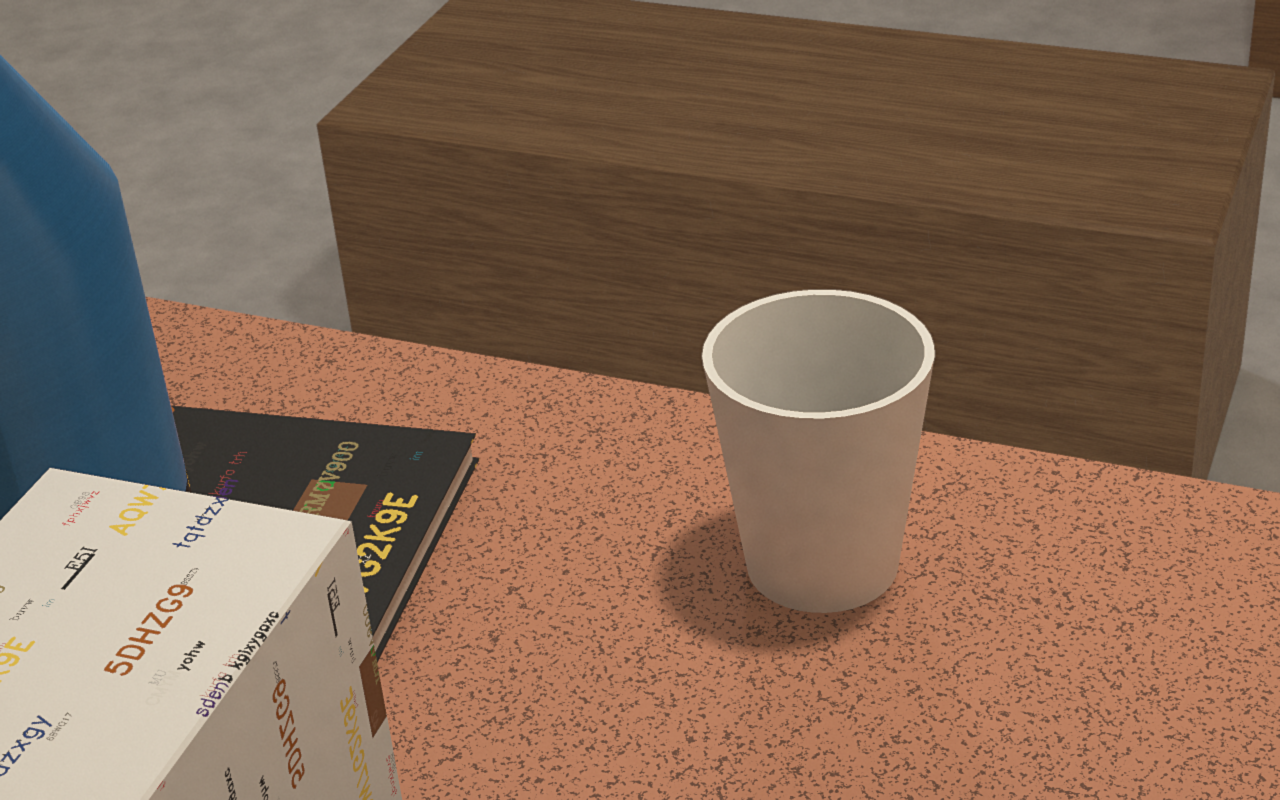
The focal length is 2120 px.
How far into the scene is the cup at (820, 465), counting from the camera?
About 64.2 centimetres.
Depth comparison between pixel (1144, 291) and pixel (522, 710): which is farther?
Pixel (1144, 291).
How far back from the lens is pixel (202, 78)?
About 275.7 centimetres.
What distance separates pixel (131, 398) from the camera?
About 46.6 centimetres.
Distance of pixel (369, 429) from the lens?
About 76.7 centimetres.
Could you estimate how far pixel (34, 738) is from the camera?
About 35.2 centimetres.
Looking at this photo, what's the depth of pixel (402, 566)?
About 70.1 centimetres.
